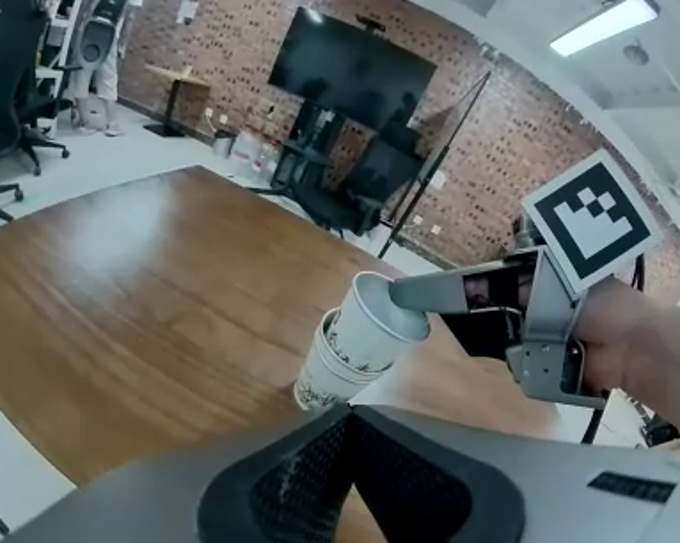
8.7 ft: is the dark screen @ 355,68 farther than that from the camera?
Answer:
no
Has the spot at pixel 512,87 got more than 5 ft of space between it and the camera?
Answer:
yes
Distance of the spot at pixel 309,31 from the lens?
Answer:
5.6 ft
